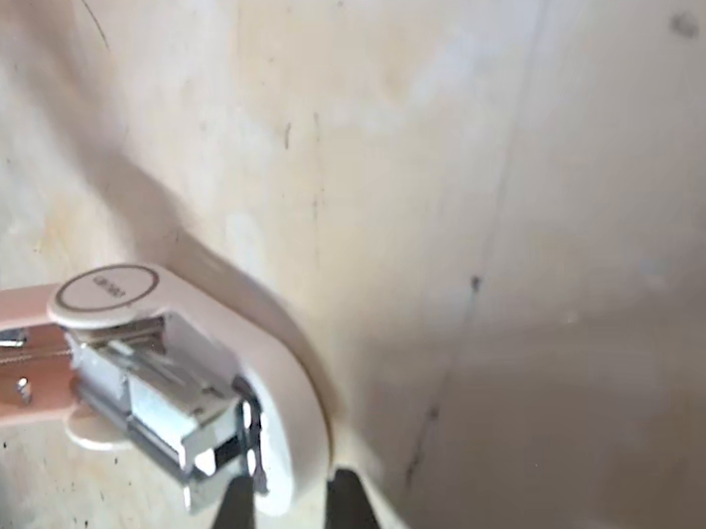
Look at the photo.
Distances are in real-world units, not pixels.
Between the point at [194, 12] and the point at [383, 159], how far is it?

About 0.048 m.

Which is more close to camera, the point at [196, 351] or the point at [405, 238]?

The point at [405, 238].

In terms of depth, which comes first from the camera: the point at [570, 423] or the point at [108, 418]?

The point at [570, 423].

